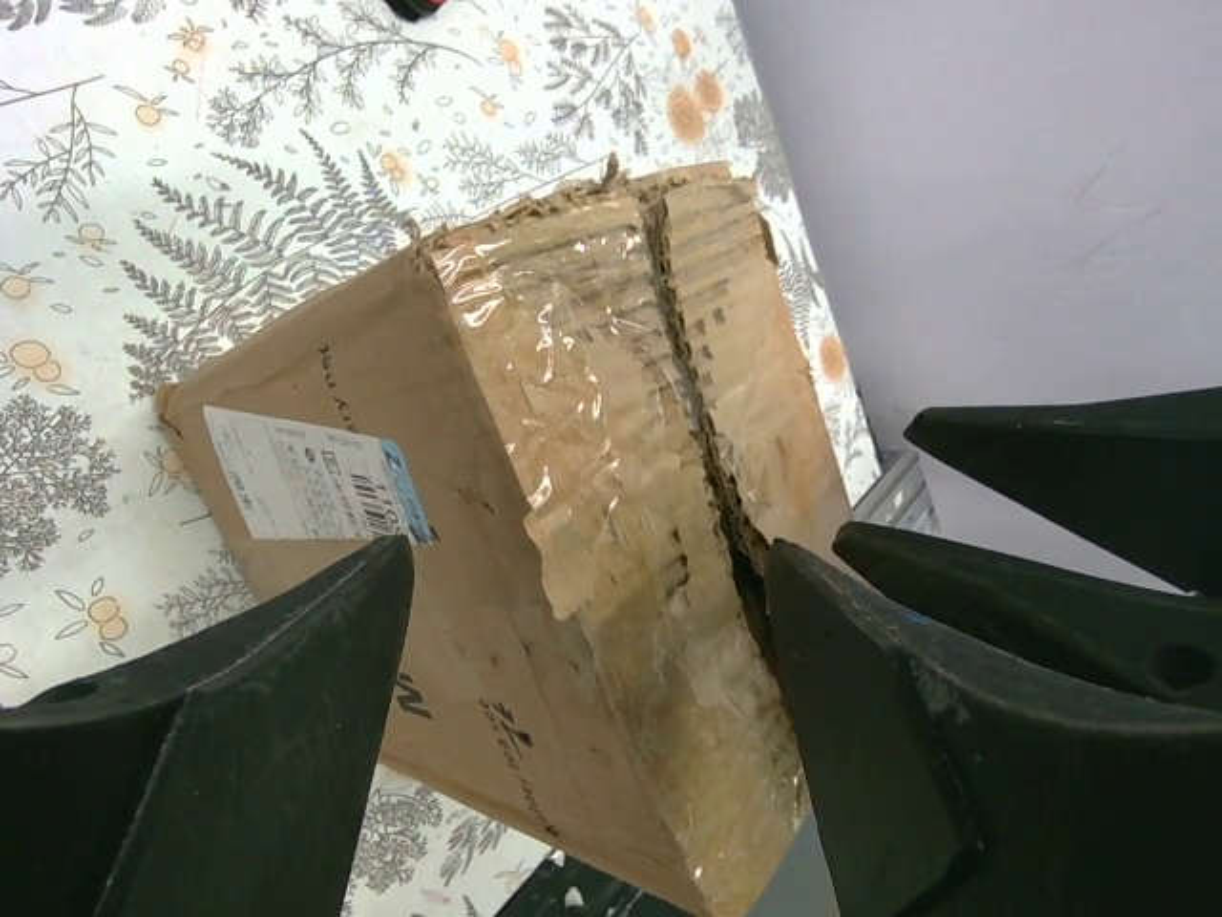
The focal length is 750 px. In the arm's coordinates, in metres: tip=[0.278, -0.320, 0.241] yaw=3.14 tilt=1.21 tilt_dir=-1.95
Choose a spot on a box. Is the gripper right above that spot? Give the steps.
Box: at (575, 377)
Spot straight below the gripper: (587, 556)
Gap right in the picture: about -0.004 m
Gap up in the picture: about 0.036 m
Picture right, in the arm's axes = (cos(yaw), sin(yaw)) = (cos(3.14), sin(3.14)) = (-1.000, 0.002)
Picture up, in the arm's axes = (-sin(yaw), cos(yaw)) = (-0.002, -1.000)
Move = gap right * picture right + gap up * picture up = -0.004 * (-1.000, 0.002) + 0.036 * (-0.002, -1.000) = (0.004, -0.036) m
New position = tip + move = (0.278, -0.320) + (0.004, -0.036) = (0.282, -0.356) m
Length of the move = sqrt(0.004^2 + (-0.036)^2) = 0.036 m
Lined up (within 0.02 m)? 0.036 >= 0.02, so no
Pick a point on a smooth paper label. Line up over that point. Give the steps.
Smooth paper label: at (302, 478)
Spot straight below the gripper: (587, 556)
Gap right in the picture: about -0.016 m
Gap up in the picture: about 0.026 m
Picture right, in the arm's axes = (cos(yaw), sin(yaw)) = (cos(3.14), sin(3.14)) = (-1.000, 0.002)
Picture up, in the arm's axes = (-sin(yaw), cos(yaw)) = (-0.002, -1.000)
Move = gap right * picture right + gap up * picture up = -0.016 * (-1.000, 0.002) + 0.026 * (-0.002, -1.000) = (0.016, -0.026) m
New position = tip + move = (0.278, -0.320) + (0.016, -0.026) = (0.294, -0.346) m
Length of the move = sqrt(0.016^2 + (-0.026)^2) = 0.031 m
Already lined up (within 0.02 m)? 0.031 >= 0.02, so no
